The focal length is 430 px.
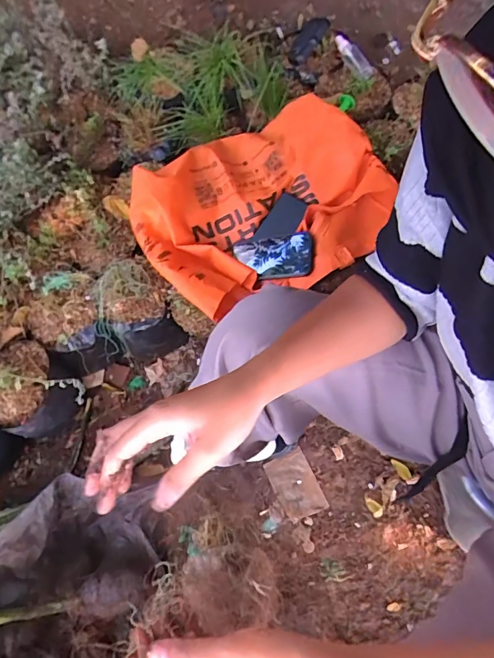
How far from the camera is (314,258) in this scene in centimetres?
70.2

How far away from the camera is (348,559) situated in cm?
70.5

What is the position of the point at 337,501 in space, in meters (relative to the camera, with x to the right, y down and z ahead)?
(0.157, 0.301, 0.742)

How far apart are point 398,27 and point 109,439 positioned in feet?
4.165

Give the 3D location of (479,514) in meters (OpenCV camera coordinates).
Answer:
(0.324, 0.259, 0.594)

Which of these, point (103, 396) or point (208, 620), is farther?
point (103, 396)

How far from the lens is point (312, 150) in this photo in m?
0.734

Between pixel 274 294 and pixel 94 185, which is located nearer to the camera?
pixel 274 294

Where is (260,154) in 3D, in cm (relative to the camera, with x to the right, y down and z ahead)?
(2.5, -32.0, 78.2)

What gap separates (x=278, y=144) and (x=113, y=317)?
0.429m

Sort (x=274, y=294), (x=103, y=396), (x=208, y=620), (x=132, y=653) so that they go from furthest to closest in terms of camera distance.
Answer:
(x=103, y=396), (x=208, y=620), (x=274, y=294), (x=132, y=653)

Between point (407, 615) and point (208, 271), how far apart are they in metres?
0.621

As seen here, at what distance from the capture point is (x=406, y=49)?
3.547ft

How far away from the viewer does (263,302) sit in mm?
431

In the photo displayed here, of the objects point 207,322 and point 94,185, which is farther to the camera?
point 94,185

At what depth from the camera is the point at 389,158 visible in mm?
763

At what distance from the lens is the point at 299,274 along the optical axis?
0.708 metres

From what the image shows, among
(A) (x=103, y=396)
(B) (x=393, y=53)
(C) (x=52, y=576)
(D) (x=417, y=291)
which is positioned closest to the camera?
(D) (x=417, y=291)

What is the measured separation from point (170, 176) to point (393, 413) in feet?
1.752

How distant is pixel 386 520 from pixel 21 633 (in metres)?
0.610

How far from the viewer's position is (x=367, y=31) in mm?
1098

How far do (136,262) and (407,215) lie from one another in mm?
583

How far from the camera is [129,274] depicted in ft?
2.548
